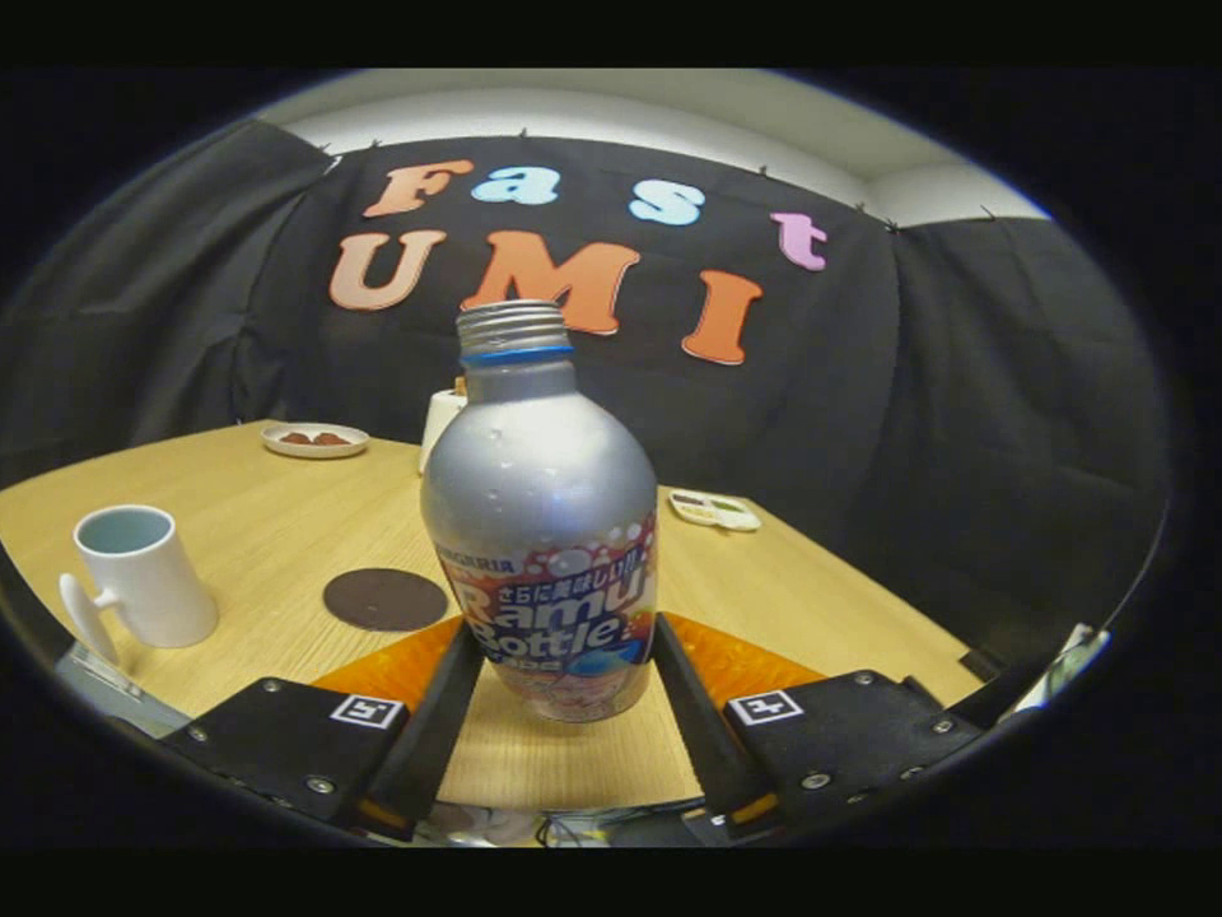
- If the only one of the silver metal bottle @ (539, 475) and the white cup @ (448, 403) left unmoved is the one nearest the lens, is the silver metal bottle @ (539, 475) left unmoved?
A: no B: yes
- B: yes
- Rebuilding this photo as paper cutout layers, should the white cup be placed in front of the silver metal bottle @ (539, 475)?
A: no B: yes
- A: no
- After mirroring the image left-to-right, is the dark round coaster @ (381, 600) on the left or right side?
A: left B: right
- B: right
